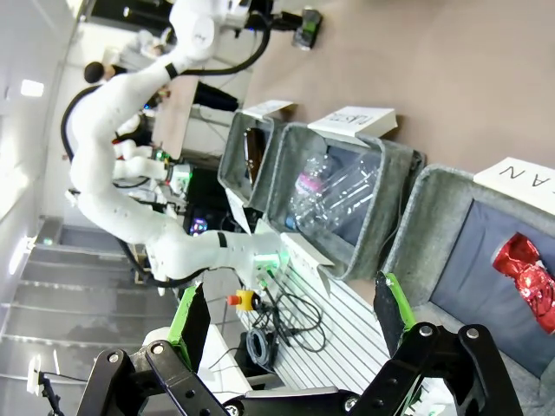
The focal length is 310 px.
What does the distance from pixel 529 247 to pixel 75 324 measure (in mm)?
3691

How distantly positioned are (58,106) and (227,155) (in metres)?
4.835

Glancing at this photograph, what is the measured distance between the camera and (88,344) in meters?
2.628

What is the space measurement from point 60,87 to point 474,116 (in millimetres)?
5511

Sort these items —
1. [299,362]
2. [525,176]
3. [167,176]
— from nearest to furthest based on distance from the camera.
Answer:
[525,176], [299,362], [167,176]

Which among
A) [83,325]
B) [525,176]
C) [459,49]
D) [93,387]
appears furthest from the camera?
[83,325]

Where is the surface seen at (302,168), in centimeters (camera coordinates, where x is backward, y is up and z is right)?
(-67.9, 9.8, 5.3)

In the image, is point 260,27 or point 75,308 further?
point 75,308

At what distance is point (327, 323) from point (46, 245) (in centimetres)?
464.1

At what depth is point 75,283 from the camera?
3.383 meters

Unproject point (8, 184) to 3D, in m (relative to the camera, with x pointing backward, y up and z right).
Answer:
(-2.810, 0.358, -3.257)

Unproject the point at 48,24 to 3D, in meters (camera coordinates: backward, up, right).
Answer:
(-2.778, 2.460, -2.977)

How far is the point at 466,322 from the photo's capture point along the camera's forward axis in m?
0.360

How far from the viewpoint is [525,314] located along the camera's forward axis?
0.950 ft

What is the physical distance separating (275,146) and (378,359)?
532mm

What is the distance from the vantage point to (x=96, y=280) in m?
3.645

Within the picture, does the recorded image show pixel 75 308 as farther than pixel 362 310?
Yes

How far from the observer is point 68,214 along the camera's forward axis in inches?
185.63

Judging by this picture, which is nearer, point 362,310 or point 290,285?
point 362,310

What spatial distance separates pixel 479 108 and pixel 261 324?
0.907 m

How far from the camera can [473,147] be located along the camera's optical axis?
385 mm

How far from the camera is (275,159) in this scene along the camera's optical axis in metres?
0.700

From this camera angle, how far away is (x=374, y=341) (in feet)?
2.132
